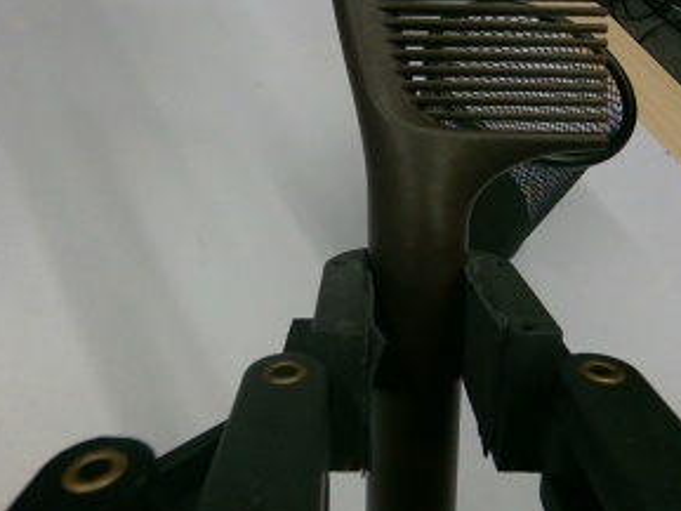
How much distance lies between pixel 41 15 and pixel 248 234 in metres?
0.190

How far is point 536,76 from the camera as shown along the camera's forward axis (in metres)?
0.074

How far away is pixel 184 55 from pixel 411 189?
279mm

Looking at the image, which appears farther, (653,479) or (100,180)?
(100,180)

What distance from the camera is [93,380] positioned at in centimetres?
21.7

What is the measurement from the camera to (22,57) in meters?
0.293

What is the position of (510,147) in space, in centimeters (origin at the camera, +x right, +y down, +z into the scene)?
(2.5, -1.6, 7.5)

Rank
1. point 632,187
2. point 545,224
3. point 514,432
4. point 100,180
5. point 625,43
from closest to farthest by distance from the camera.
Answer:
point 514,432, point 100,180, point 545,224, point 632,187, point 625,43

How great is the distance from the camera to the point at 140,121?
284 mm

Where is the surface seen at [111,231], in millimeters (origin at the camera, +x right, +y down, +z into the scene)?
(-108, -11, 251)

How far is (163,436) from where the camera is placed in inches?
8.29

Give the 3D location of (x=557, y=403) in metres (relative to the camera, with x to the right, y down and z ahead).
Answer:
(0.028, 0.019, 0.064)

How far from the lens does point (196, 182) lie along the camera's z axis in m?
0.270

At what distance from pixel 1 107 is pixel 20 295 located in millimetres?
111

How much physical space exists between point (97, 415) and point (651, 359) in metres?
0.263

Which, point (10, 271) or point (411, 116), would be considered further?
point (10, 271)

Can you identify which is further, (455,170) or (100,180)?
(100,180)

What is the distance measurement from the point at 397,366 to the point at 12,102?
0.927 ft

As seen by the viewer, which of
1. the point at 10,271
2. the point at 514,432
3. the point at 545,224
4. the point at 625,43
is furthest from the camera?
the point at 625,43

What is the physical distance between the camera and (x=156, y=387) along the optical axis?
0.719ft

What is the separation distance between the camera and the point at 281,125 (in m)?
0.295

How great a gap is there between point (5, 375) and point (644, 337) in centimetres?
30.0

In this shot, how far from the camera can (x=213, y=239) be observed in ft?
0.840
